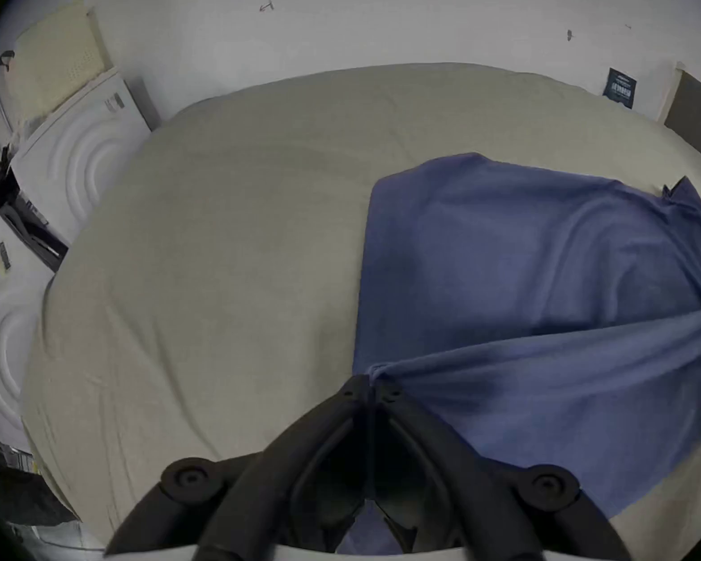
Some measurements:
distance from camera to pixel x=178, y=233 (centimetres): 27.7
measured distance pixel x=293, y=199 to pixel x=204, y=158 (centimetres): 26.7
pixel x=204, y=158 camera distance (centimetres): 37.5
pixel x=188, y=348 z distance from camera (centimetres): 19.6
